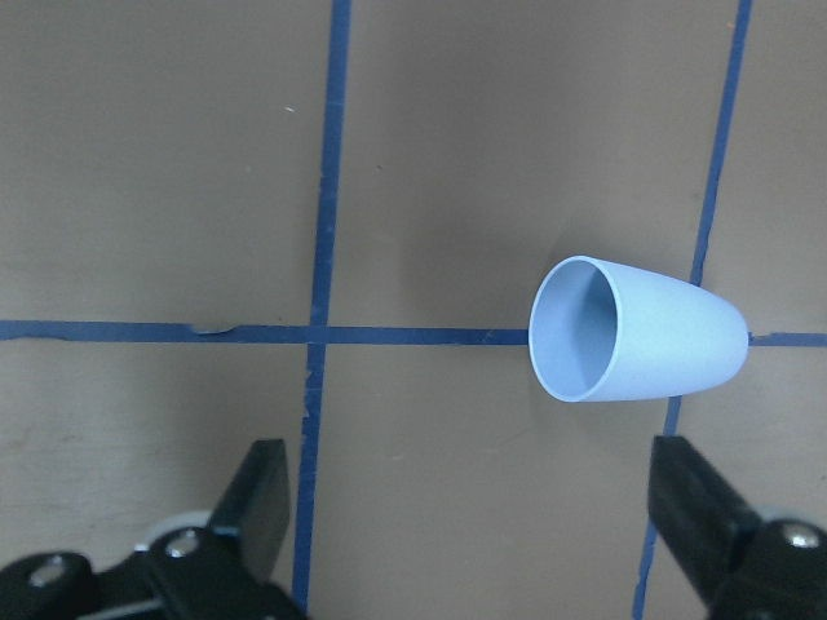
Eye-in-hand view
Query: What is the depth value of the cup at pixel x=622, y=315? Answer in a sentence.
Result: I'd say 28.8 centimetres.
Query: How broad is the cup at pixel x=622, y=315? Tell me briefly.
Result: 6.7 centimetres, roughly.
Query: Measure longest side of the cup at pixel x=622, y=315. Tell me briefly.
Result: close to 11.9 centimetres
